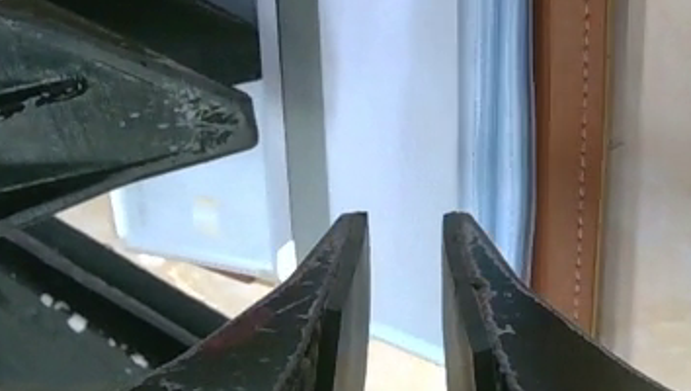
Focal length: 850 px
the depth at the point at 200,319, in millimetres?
278 mm
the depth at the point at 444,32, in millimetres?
162 mm
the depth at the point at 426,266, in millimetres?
190 mm
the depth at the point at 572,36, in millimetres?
150 mm
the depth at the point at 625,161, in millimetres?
160 mm
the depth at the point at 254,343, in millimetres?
91 mm
